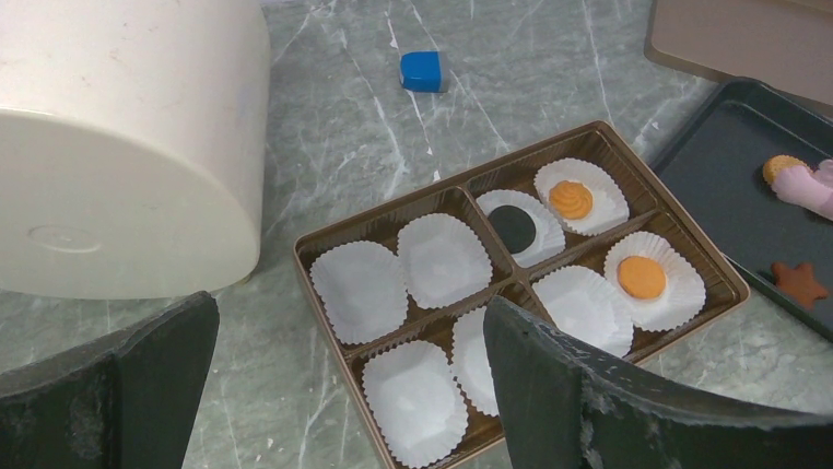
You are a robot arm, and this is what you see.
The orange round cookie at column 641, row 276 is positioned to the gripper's right.
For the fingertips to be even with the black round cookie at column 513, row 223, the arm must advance 8 inches.
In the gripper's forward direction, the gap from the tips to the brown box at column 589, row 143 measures 11 inches.
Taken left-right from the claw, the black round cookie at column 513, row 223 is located 5 inches to the right.
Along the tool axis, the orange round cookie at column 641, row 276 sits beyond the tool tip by 7 inches.
